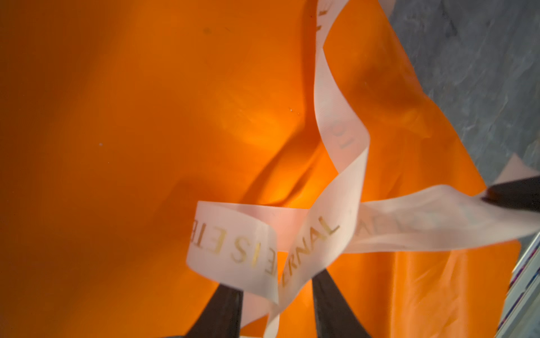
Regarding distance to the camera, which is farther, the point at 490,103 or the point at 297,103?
the point at 490,103

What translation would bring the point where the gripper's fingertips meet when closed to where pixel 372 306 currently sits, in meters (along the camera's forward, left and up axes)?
(0.040, -0.071, -0.041)

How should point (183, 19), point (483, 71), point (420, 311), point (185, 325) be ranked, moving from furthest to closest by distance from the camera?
point (483, 71)
point (420, 311)
point (185, 325)
point (183, 19)

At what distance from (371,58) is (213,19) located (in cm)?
9.6

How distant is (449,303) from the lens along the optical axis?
0.136 m

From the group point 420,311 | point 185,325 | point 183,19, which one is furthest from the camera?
point 420,311

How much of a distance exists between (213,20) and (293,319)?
176 millimetres

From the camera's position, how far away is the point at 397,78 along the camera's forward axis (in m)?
0.128

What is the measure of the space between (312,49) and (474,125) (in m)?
0.182

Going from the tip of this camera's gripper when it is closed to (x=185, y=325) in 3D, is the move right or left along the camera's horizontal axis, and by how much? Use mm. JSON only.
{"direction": "left", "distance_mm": 49}

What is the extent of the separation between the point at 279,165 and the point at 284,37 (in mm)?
63

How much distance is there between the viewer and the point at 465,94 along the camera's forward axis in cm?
17.0

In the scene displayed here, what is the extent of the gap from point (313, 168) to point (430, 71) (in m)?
0.138

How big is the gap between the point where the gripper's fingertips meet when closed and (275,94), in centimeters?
8.8

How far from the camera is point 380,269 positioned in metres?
0.136

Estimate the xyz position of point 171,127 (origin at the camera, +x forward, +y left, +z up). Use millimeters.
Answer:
(89, 48, 17)

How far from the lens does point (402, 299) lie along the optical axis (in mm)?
132

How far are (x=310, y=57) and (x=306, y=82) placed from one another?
0.043ft

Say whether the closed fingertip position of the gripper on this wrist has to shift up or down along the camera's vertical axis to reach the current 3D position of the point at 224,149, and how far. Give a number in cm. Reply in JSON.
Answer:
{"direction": "up", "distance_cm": 5.9}

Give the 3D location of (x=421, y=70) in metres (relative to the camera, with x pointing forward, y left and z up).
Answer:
(0.157, -0.123, 0.075)

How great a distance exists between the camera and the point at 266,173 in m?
0.113

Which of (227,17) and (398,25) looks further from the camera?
(398,25)

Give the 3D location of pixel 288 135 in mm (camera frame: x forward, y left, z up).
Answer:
(109, -9, 17)

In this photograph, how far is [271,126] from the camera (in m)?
0.107

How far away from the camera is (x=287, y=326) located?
0.135 meters

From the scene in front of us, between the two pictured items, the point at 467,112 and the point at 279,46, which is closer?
the point at 279,46

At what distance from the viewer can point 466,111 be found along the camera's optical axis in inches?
6.82
